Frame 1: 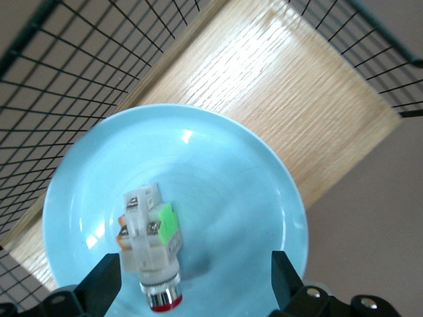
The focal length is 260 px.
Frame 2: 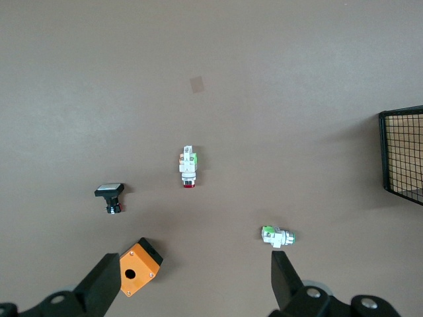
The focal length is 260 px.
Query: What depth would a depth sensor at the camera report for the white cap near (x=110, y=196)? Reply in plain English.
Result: It's 51.6 cm away.
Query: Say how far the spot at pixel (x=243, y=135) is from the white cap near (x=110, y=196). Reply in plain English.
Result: Looks like 29.6 cm.
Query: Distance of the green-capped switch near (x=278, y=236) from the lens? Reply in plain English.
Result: Depth: 50.7 cm.
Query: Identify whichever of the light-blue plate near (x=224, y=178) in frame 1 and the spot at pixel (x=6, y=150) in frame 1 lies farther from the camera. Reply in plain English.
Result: I'd go with the spot at pixel (x=6, y=150) in frame 1.
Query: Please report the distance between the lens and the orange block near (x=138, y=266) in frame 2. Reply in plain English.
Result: Approximately 50.2 cm.
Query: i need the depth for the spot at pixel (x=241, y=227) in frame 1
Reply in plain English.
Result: It's 18.2 cm away.
